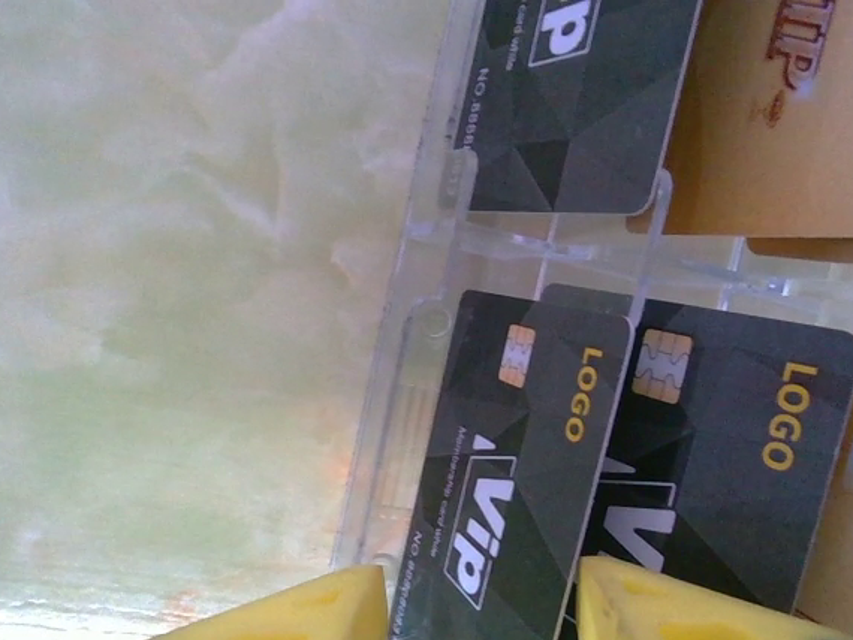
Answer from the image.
Question: In the end effector frame, what up/down move lines me up with the thin dark rectangular credit card near <737, 400>, in millimetres?
Answer: up by 31

Question: Relative to my fingertips, how far to the side is the thin dark rectangular credit card near <737, 400>, in millimetres?
Answer: right by 37

Question: Need depth of the thin dark rectangular credit card near <737, 400> from the camera. Report lengths in millimetres. Leave out the unit.
Answer: 85

